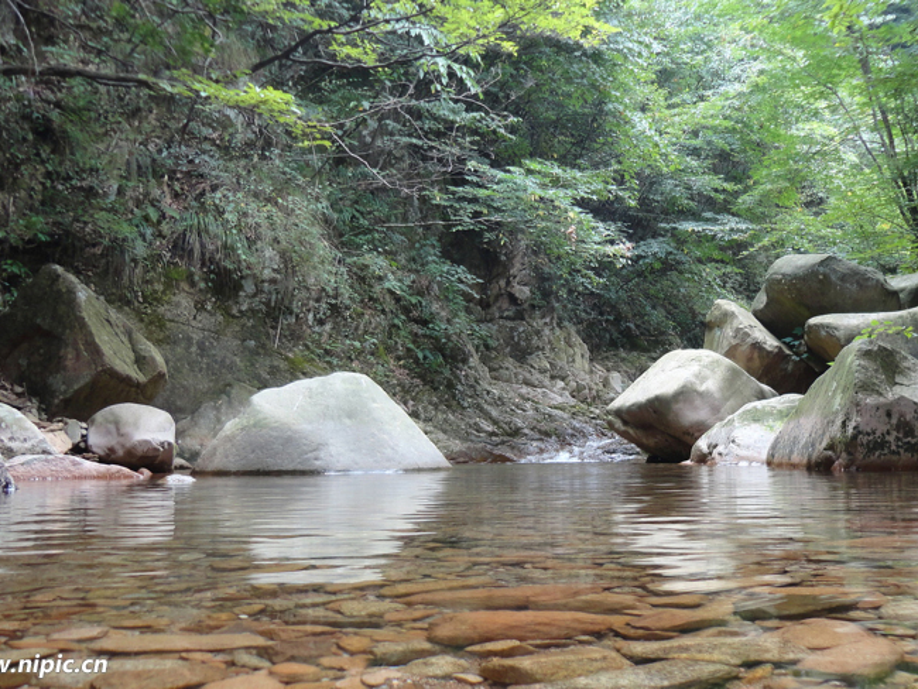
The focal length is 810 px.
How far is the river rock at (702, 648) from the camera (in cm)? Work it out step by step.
Edge pixels: (623, 656), (806, 650)
True span ≈ 21.8 cm
Span in pixels = √((806 - 623)² + (656 - 650)²) = 183 px
Distance from the camera = focal length × true span / span in pixels = 810 × 21.8 / 183 = 96.5 cm
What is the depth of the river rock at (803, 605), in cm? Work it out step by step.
Edge pixels: (735, 608), (857, 604)
True span ≈ 18.1 cm
Span in pixels = √((857 - 735)² + (608 - 604)²) = 122 px
Distance from the camera = focal length × true span / span in pixels = 810 × 18.1 / 122 = 120.2 cm
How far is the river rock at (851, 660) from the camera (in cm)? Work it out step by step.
Edge pixels: (800, 661), (901, 660)
True span ≈ 11.2 cm
Span in pixels = √((901 - 800)² + (661 - 660)²) = 101 px
Distance from the camera = focal length × true span / span in pixels = 810 × 11.2 / 101 = 89.8 cm
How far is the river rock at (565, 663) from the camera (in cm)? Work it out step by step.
Edge pixels: (481, 675), (622, 656)
True span ≈ 16.2 cm
Span in pixels = √((622 - 481)² + (675 - 656)²) = 142 px
Distance from the camera = focal length × true span / span in pixels = 810 × 16.2 / 142 = 92.4 cm
